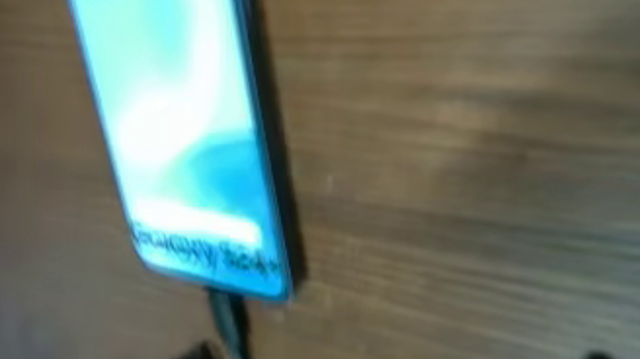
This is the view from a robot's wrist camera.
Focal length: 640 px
**Question:** Find the distance between the surface at [447, 313] and the camera. (in cm)
**Answer:** about 18.2 centimetres

**Question:** Find the distance between the surface at [475, 309] and the camera. (in cm)
**Answer:** about 17.6 centimetres

**Question:** Find the distance between the surface at [98, 84] and the camera. (in cm)
**Answer:** about 22.9 centimetres

